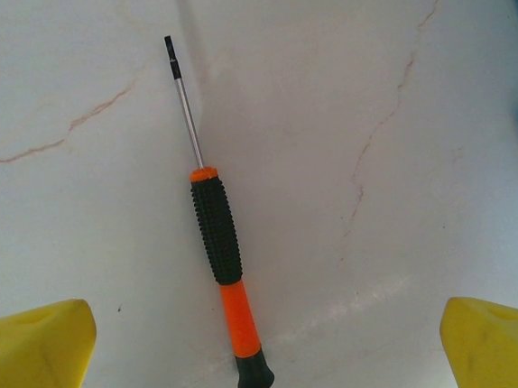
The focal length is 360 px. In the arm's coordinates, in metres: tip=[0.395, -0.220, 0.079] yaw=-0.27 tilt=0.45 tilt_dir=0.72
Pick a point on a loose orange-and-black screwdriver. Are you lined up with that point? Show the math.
Loose orange-and-black screwdriver: at (217, 240)
Spot straight below the gripper: (235, 264)
Gap right in the picture ≈ -0.007 m
Gap up in the picture ≈ 0.010 m
Picture right, in the arm's axes = (cos(yaw), sin(yaw)) = (cos(-0.27), sin(-0.27)) = (0.964, -0.267)
Picture up, in the arm's axes = (-sin(yaw), cos(yaw)) = (0.267, 0.964)
Move = gap right × picture right + gap up × picture up = -0.007 × (0.964, -0.267) + 0.010 × (0.267, 0.964) = (-0.004, 0.012) m
Goal = tip + move = (0.395, -0.220) + (-0.004, 0.012) = (0.391, -0.208) m
Length of the move = √((-0.004)² + 0.012²) = 0.013 m
Lined up (within 0.02 m)? 0.013 < 0.02, so yes
